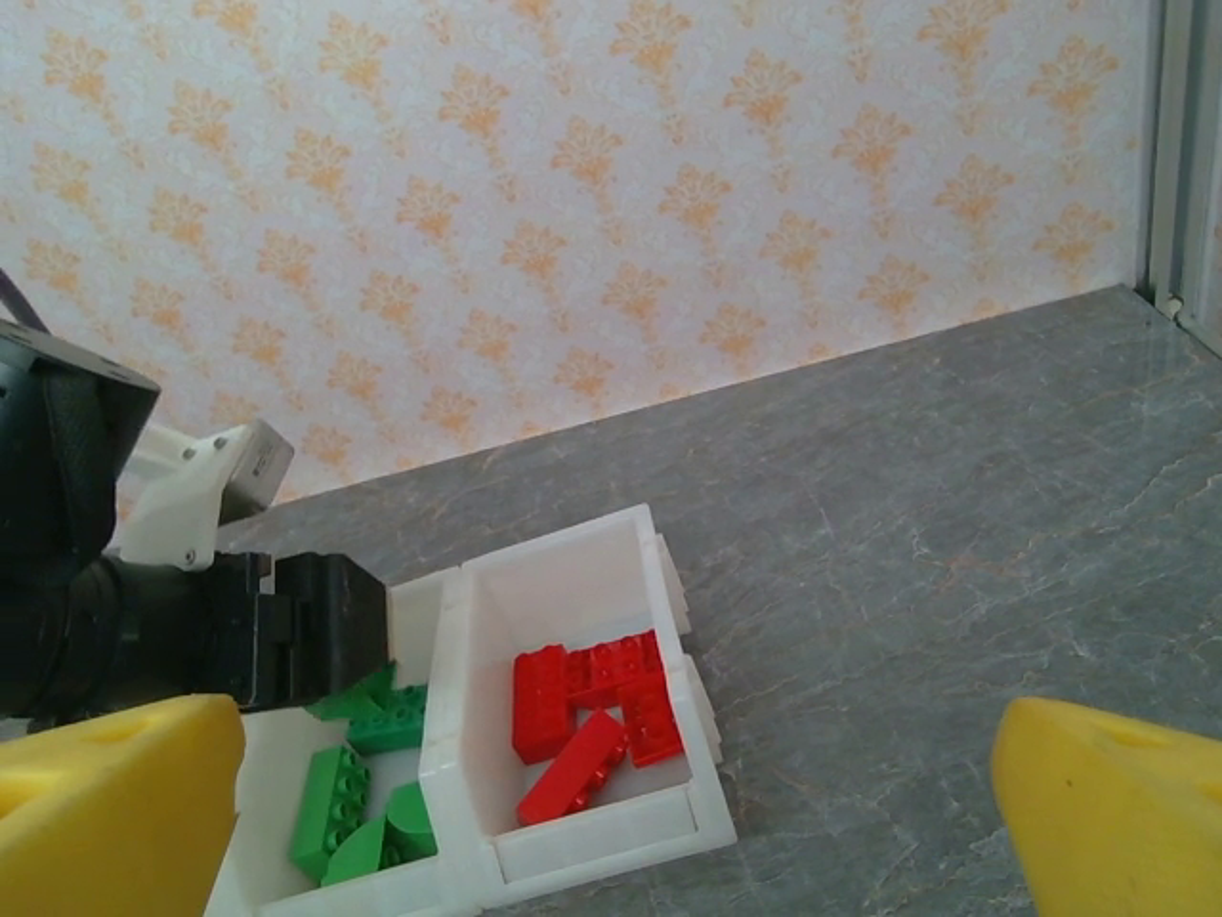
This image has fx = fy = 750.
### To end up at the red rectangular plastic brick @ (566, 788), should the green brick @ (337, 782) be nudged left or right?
right

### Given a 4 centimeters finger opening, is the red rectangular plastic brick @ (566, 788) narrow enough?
yes

